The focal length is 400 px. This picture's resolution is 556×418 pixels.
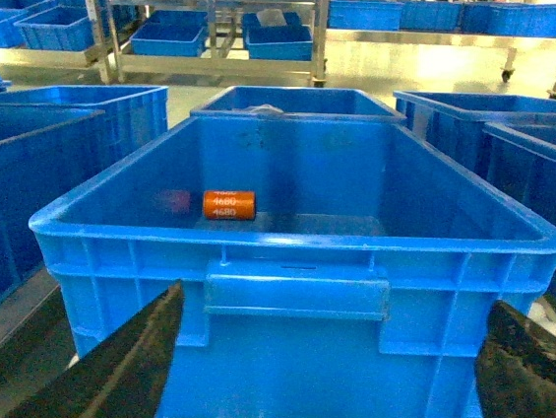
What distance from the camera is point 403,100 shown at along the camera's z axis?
0.951 metres

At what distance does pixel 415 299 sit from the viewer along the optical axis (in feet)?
0.763

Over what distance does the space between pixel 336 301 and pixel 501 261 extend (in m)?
0.096

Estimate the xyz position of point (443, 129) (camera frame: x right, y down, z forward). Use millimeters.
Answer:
(310, -149, 737)

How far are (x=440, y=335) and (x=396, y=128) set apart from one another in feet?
1.293

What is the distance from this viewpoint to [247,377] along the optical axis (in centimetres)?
26.3

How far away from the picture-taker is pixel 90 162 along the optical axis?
0.619 m

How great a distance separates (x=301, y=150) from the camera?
0.619m

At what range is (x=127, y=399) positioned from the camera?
0.076 meters

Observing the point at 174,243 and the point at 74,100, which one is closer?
the point at 174,243

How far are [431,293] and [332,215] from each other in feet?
1.368

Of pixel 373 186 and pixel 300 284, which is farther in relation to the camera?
pixel 373 186

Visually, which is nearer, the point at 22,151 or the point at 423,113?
the point at 22,151

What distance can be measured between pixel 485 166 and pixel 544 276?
44.7cm

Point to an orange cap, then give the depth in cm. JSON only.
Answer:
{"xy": [227, 204], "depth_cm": 61.1}

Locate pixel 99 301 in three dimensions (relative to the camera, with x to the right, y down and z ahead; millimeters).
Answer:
(-107, 56, 238)

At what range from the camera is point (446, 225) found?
371 mm

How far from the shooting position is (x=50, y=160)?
508mm
